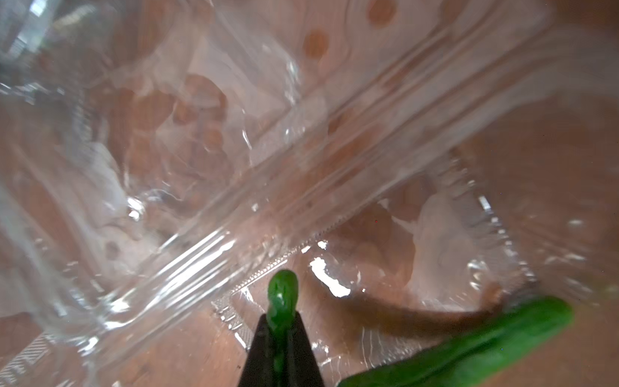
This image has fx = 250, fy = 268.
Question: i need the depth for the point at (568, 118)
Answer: 4.0 inches

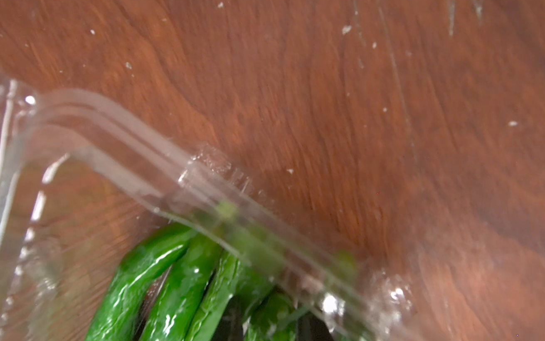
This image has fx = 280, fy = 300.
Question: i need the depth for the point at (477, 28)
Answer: 3.0 inches

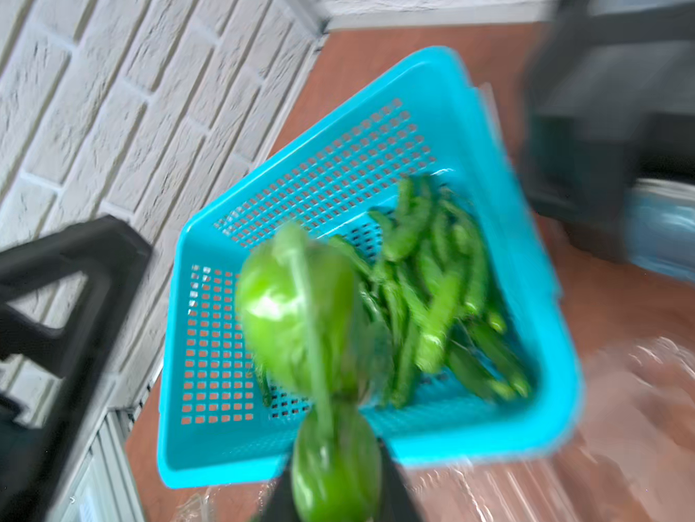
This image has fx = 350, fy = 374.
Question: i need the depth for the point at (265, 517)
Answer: 2.7 inches

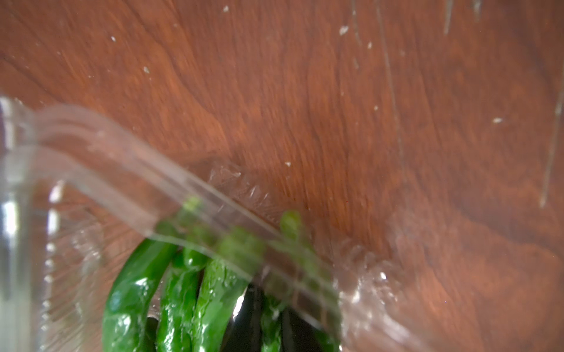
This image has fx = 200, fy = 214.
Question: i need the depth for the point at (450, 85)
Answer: 2.4 inches

